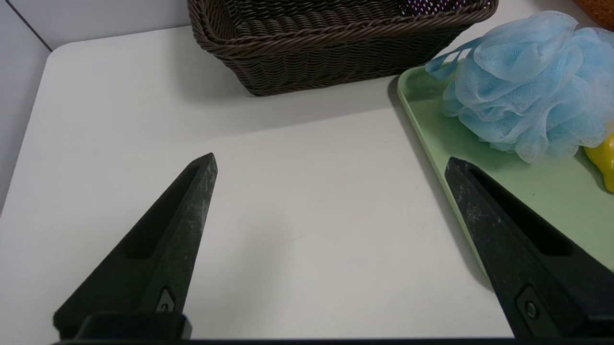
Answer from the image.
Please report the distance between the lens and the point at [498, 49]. 26.3 centimeters
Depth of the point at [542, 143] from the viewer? 27.0 centimeters
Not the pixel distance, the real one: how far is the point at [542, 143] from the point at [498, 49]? 9.1 centimeters
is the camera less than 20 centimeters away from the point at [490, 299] no
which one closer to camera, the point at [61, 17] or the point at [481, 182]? the point at [481, 182]
